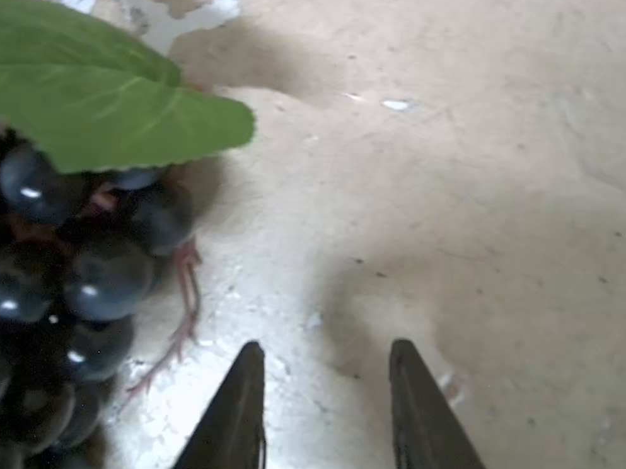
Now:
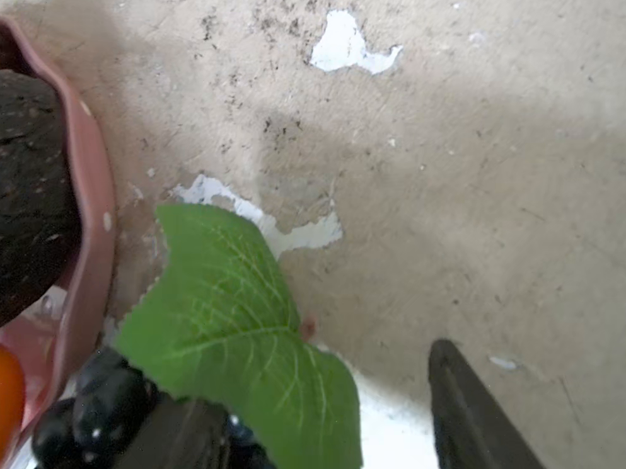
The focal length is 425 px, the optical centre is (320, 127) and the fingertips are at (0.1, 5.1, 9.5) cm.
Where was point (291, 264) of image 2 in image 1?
[185, 48]
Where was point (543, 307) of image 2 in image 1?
[432, 49]
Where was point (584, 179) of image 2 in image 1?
out of view
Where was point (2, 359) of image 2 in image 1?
out of view
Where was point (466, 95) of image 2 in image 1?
out of view
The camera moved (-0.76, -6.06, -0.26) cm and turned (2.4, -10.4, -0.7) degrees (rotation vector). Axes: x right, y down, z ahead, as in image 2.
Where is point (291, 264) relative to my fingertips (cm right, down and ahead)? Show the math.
In image 1: (185, 48)
Lens distortion: small
Without the rotation = (185, 48) rotated by (-2.4, 10.4, 0.7) degrees = (268, 68)
Shift in y = 68 - 264 = -196 px
Pixels from centre = 68 - 127 = -59 px
Depth = (focal length * move down - pixels from centre * move ahead) / shift = (425 * (-6.06) - (-59) * (-0.26)) / (-196) = (-2575.5 - 15.34) / (-196) = -2590.84 / (-196) = 13.2 cm
Right of the camera ~ -0.9 cm
Down from the camera ~ 4.0 cm
Offset = (right, down, depth) - fingertips = (-0.9, 4.0, 13.2) - (0.1, 5.1, 9.5) = (-1.0, -1.1, 3.7) cm
Between the fingers? no
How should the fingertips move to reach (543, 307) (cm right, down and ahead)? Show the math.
In image 1: (432, 49)
Lens distortion: small
Without the rotation = (432, 49) rotated by (-2.4, 10.4, 0.7) degrees = (519, 65)
Shift in y = 65 - 307 = -242 px
Pixels from centre = 65 - 127 = -62 px
Depth = (focal length * move down - pixels from centre * move ahead) / shift = (425 * (-6.06) - (-62) * (-0.26)) / (-242) = (-2575.5 - 16.12) / (-242) = -2591.62 / (-242) = 10.7 cm
Right of the camera ~ 5.6 cm
Down from the camera ~ 4.2 cm
Offset = (right, down, depth) - fingertips = (5.6, 4.2, 10.7) - (0.1, 5.1, 9.5) = (5.5, -0.9, 1.2) cm
Between the fingers? no
